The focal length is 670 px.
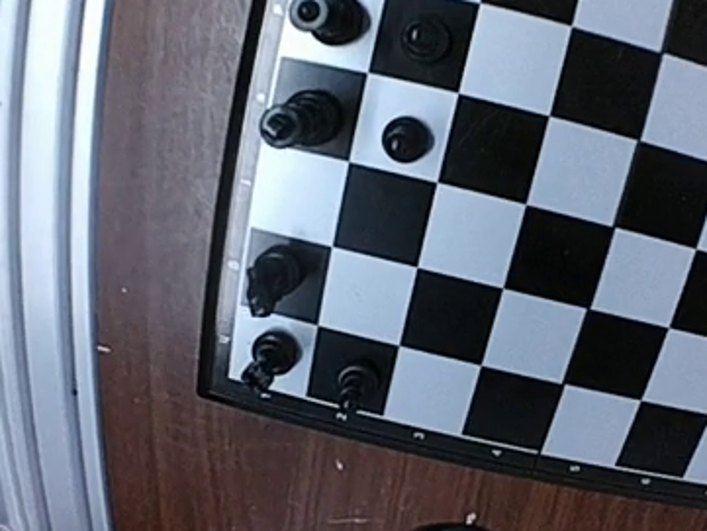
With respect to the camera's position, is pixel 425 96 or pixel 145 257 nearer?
pixel 425 96

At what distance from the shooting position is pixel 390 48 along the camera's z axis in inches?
8.50

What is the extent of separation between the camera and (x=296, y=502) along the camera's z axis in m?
0.30

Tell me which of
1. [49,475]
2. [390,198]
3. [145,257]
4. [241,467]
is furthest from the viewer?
[49,475]

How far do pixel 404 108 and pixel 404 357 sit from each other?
91 mm

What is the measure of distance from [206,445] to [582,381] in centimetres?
17.0

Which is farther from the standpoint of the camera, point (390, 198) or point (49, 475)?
point (49, 475)

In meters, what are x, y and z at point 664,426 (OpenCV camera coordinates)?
(0.121, 0.064, 0.236)

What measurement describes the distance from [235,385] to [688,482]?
19.2cm

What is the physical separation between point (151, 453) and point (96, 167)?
13.6cm

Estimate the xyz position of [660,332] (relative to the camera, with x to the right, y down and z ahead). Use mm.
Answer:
(113, 25, 226)

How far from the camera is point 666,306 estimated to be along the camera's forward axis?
0.22 m

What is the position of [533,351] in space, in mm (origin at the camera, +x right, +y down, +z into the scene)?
(66, 32, 237)

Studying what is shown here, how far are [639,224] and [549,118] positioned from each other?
49 mm

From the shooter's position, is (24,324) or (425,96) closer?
(425,96)

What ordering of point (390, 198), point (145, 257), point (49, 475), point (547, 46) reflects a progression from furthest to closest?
1. point (49, 475)
2. point (145, 257)
3. point (390, 198)
4. point (547, 46)

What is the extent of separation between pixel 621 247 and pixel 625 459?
0.09m

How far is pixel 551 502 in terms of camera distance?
273mm

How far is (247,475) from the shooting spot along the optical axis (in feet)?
0.97

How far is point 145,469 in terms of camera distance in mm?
308

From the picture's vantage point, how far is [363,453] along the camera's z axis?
0.28m

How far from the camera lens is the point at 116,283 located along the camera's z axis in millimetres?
280

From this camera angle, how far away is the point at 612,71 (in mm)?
203
